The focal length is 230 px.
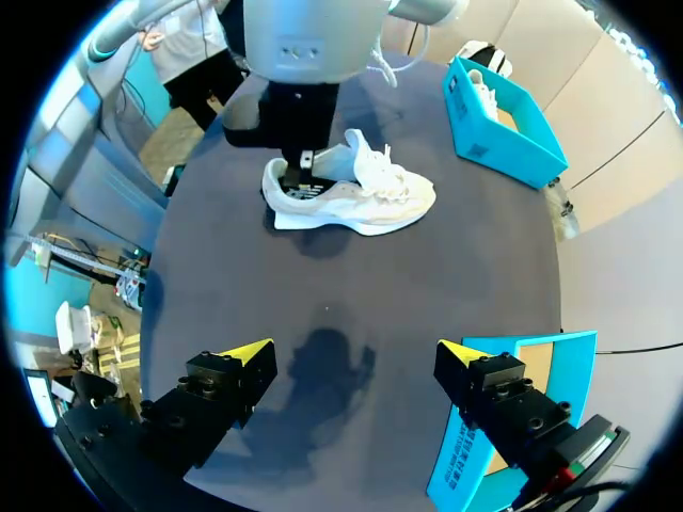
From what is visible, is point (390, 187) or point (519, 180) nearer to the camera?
point (390, 187)

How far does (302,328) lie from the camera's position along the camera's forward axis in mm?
339

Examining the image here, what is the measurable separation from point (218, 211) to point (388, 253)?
0.336 metres

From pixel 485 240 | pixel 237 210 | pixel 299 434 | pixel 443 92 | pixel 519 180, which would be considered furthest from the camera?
pixel 443 92

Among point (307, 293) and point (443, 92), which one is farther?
point (443, 92)

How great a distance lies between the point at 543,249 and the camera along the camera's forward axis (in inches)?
16.80

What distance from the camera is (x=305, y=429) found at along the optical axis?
0.296 metres

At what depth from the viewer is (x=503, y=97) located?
504mm

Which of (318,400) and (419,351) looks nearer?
(318,400)

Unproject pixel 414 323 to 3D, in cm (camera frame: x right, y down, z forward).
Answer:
(9.6, 10.2, 35.7)

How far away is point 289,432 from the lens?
0.953 feet

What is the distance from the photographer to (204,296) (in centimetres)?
33.2

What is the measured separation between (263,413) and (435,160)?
2.002 ft

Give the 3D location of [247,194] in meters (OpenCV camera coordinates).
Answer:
(-0.213, -0.132, 0.385)

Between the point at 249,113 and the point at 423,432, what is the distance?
0.523 meters

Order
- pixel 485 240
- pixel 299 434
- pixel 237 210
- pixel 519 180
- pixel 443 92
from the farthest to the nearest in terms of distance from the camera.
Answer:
pixel 443 92 > pixel 519 180 > pixel 485 240 > pixel 237 210 > pixel 299 434

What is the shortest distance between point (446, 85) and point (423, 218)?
19.93 inches

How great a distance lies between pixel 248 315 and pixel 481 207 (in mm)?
508

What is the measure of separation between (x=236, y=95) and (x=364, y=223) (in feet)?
1.918

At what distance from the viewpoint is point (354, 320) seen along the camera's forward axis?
13.77 inches

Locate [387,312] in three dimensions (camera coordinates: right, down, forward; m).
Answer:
(0.051, 0.081, 0.358)

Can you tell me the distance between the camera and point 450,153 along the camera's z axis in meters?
0.459

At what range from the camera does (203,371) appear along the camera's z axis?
6.2cm
